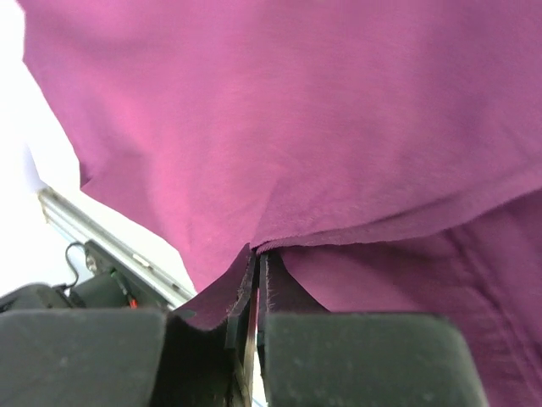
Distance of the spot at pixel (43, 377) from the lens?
3 centimeters.

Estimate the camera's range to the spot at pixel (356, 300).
15 centimeters.

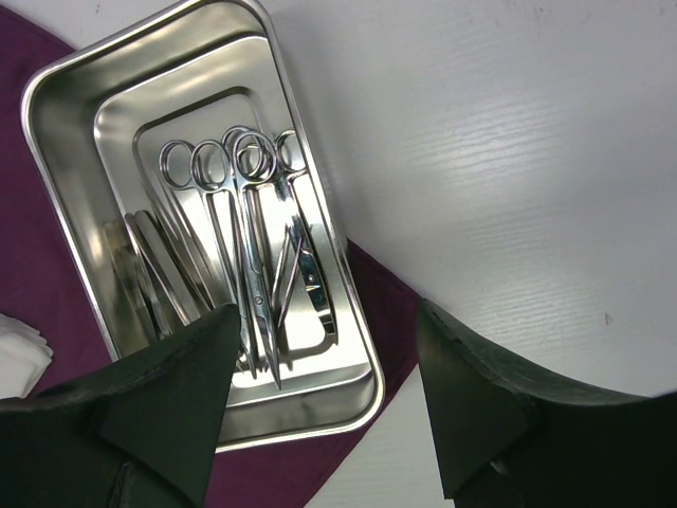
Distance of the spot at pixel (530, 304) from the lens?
24 centimeters.

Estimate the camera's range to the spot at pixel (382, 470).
28 centimeters.

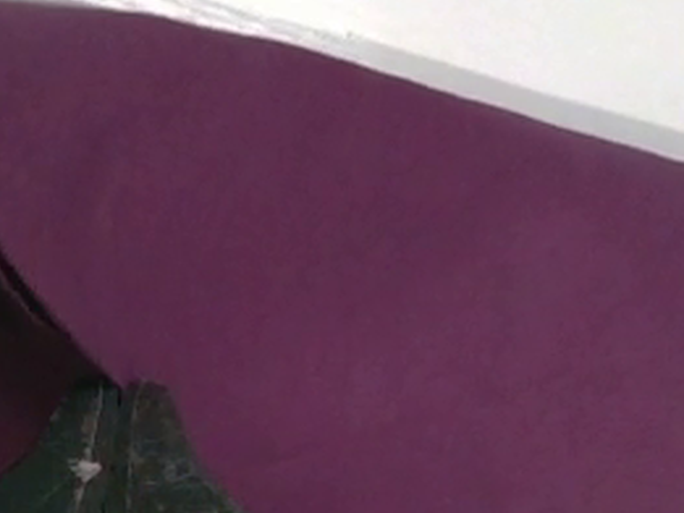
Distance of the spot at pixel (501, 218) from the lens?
24 centimeters.

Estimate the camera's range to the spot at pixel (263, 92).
20 centimeters.

